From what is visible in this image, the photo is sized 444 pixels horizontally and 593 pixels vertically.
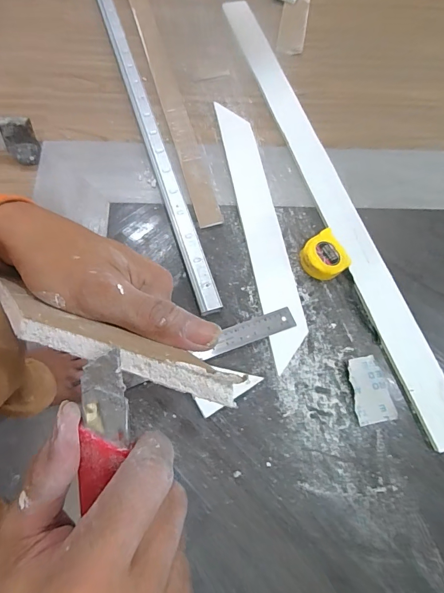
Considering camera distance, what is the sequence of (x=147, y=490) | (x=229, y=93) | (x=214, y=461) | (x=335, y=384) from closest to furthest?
(x=147, y=490) → (x=214, y=461) → (x=335, y=384) → (x=229, y=93)

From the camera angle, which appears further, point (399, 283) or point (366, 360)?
point (399, 283)

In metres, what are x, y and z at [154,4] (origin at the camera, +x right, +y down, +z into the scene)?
(-0.195, -0.834, 0.933)

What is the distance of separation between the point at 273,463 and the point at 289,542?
0.100 metres

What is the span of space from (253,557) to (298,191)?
0.641m

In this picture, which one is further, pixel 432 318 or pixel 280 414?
pixel 432 318

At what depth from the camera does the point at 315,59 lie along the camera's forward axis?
922 mm

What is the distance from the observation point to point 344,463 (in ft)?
1.968

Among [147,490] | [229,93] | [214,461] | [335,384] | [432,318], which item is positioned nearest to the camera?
[147,490]

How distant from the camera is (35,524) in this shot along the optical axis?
0.505ft

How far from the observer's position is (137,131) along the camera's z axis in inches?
29.61

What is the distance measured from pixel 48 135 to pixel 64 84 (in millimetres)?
159

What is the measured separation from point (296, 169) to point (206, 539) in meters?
0.696

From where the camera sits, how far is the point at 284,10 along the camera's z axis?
3.143 feet

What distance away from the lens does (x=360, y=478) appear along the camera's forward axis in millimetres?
598

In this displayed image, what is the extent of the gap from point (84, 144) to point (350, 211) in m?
0.582

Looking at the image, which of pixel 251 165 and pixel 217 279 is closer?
pixel 217 279

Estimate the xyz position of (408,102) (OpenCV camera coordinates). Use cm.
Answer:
(44.7, -47.7, 89.5)

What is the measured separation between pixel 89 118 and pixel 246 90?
1.255ft

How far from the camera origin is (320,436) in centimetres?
60.7

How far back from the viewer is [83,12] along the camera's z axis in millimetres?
861

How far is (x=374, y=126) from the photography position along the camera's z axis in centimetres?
85.3

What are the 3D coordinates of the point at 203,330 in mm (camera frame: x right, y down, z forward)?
(-10, 16, 175)
